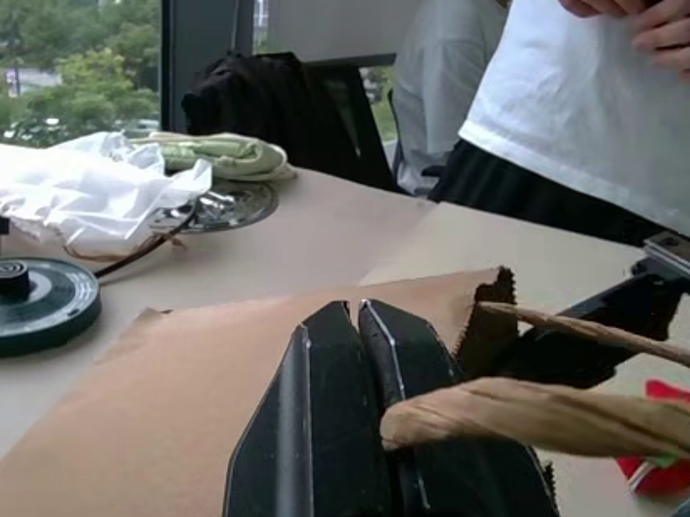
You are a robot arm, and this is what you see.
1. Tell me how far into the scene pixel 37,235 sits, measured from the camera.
Estimated at 0.486 metres.
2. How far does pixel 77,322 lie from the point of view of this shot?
0.401 metres, roughly.
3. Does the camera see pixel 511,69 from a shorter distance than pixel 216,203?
No.
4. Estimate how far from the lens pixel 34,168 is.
About 0.542 metres.
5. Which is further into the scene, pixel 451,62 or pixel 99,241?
Pixel 451,62 is further.
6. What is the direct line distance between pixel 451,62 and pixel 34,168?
Just about 0.632 metres.
